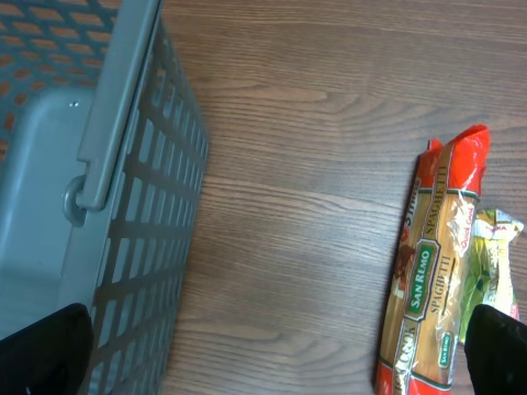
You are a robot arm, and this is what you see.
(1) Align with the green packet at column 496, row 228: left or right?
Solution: right
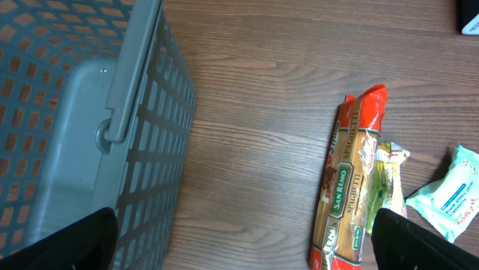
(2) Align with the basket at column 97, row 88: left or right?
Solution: left
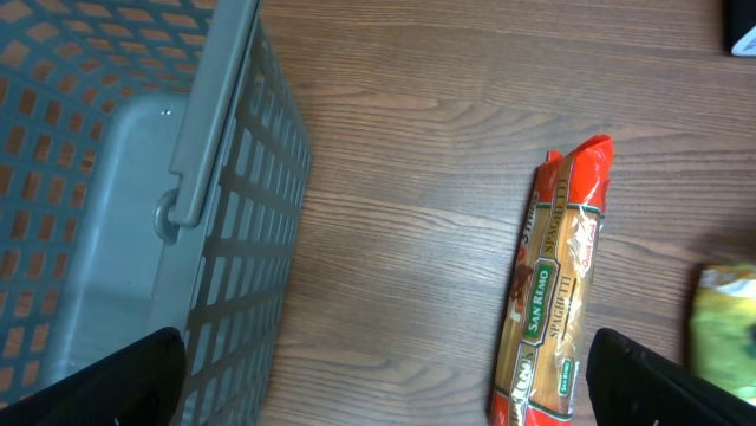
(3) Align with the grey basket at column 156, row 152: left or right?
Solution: left
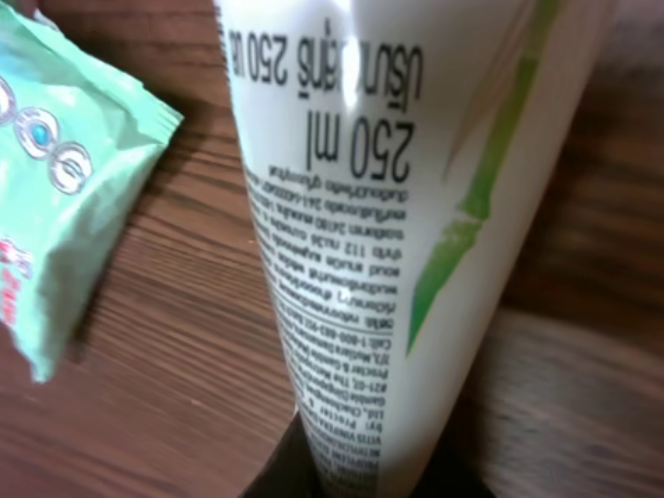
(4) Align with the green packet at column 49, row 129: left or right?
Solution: left
